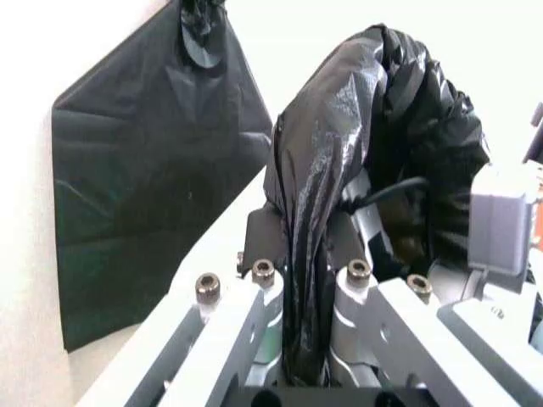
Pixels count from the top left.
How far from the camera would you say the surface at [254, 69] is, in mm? 423 millimetres
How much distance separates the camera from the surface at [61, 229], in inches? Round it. 13 inches
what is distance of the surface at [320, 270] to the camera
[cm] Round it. 10 centimetres
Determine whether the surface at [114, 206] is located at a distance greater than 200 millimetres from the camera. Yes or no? yes
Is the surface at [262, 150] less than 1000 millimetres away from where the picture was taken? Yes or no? yes
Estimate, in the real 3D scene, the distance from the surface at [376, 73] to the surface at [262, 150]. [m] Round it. 0.34 metres
